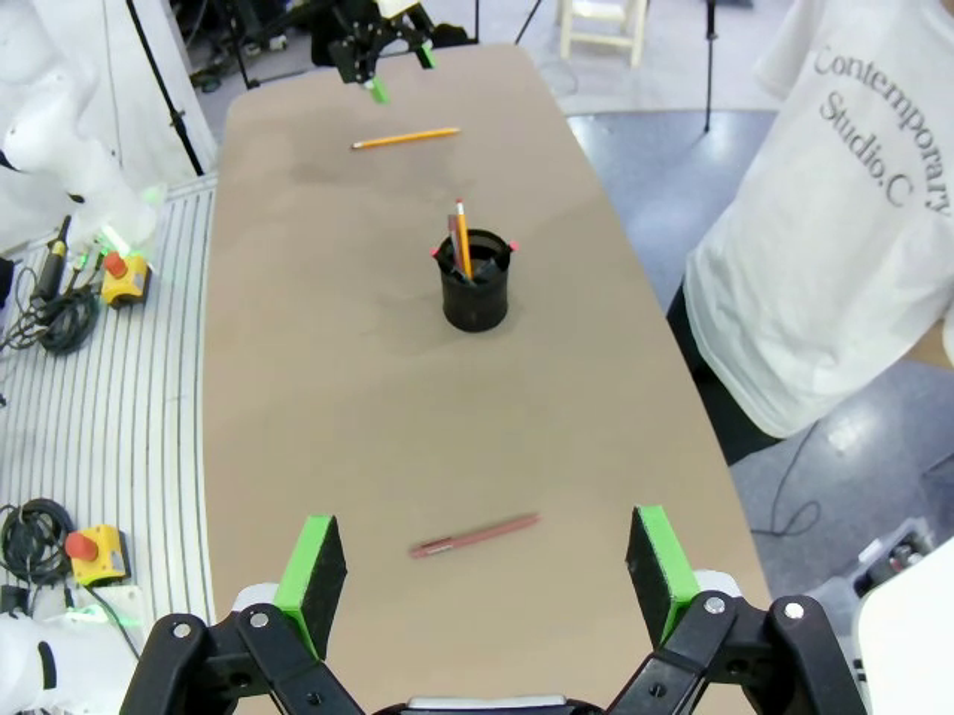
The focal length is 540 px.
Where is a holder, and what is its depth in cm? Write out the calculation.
Pixel: (476, 298)
Edge pixels: (467, 329), (475, 229)
Size in the image = √((475 - 467)² + (329 - 229)²) = 100 px
True size ≈ 11.9 cm
Depth = focal length × true size / size in the image = 540 × 11.9 / 100 = 64.3 cm
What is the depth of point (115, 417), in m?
0.759
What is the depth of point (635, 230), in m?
1.983
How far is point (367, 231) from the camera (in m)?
0.742
